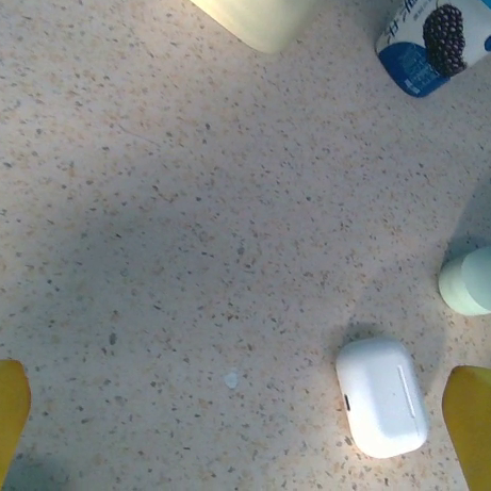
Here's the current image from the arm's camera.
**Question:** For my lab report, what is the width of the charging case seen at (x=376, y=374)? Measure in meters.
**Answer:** 0.042 m

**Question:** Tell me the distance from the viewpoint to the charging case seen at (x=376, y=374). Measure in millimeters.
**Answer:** 217 mm

